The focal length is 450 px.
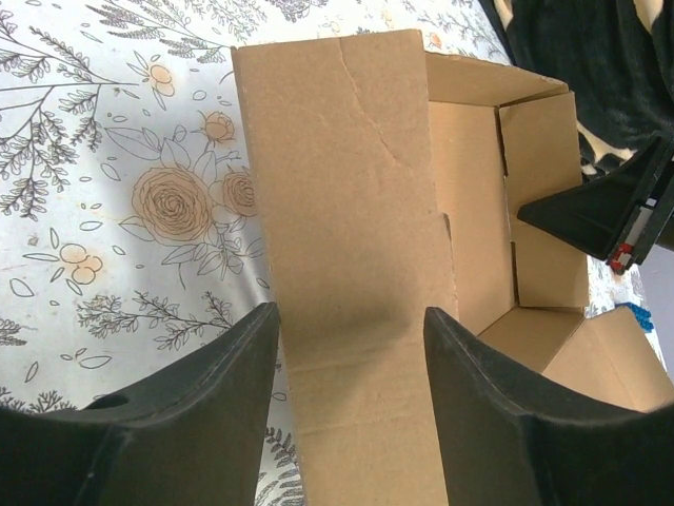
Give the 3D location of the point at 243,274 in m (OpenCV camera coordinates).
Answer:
(-0.048, 0.011, 0.239)

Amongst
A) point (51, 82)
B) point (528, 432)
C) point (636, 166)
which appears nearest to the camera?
point (528, 432)

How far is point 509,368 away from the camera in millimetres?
91

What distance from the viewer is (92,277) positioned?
193mm

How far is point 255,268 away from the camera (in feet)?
0.802

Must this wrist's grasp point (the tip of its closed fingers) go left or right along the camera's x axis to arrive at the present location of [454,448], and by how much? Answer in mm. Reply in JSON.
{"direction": "right", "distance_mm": 22}

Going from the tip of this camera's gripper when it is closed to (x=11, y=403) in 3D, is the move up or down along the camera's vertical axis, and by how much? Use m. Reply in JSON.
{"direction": "down", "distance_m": 0.033}

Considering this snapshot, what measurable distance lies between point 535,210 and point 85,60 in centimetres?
32.6

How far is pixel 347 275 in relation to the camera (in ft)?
0.491

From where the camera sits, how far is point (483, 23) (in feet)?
1.806

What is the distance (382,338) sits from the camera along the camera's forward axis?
0.153 m

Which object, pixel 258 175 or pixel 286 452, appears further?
pixel 286 452

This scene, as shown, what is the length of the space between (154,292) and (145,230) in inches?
1.16

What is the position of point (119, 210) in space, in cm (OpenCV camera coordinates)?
(-9.7, -1.9, 20.8)

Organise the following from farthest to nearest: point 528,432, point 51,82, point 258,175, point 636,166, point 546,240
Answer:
point 546,240 > point 636,166 > point 51,82 > point 258,175 > point 528,432

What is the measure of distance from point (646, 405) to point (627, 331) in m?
0.062

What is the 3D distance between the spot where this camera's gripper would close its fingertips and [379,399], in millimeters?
32

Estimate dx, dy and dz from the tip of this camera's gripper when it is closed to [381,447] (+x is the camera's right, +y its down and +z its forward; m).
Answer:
(0.010, 0.048, 0.008)

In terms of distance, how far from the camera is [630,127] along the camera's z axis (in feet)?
1.821

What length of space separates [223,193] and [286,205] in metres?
0.112

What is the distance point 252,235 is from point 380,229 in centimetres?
11.6

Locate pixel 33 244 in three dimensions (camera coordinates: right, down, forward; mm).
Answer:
(-119, -3, 183)

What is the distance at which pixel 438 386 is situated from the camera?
0.122 metres

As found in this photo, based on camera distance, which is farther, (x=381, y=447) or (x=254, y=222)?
(x=254, y=222)

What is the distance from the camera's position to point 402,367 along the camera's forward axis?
0.155 m
